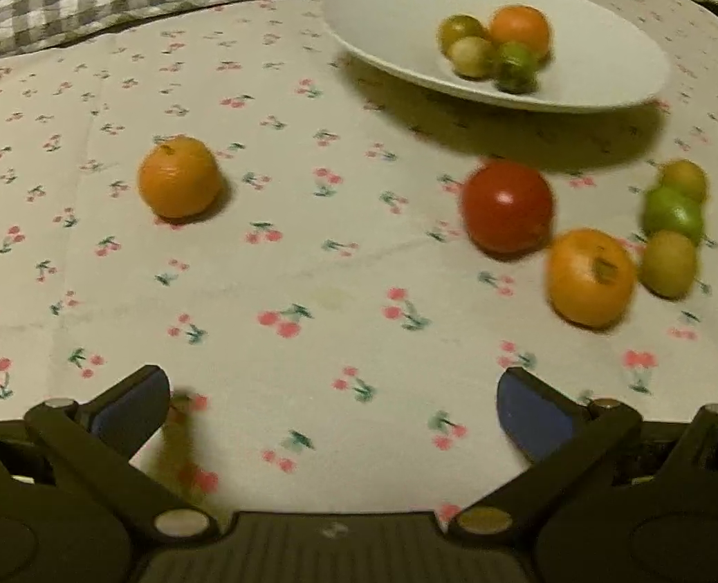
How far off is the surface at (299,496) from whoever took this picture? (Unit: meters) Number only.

0.138

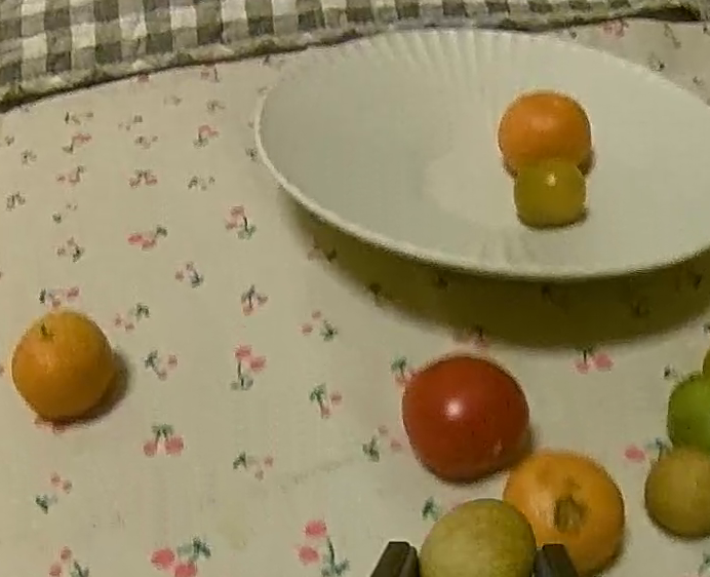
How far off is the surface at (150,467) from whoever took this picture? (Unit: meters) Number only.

0.232

